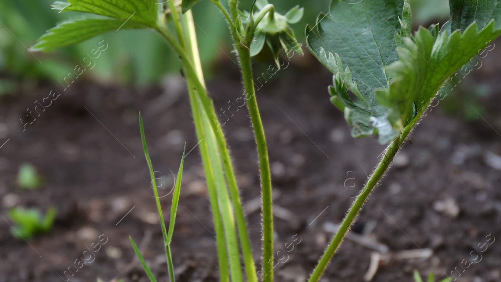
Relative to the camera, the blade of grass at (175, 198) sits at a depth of 25.6 centimetres.
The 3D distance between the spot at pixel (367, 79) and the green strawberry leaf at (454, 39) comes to 4.4 centimetres.
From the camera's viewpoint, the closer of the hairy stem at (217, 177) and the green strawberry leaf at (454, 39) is the green strawberry leaf.
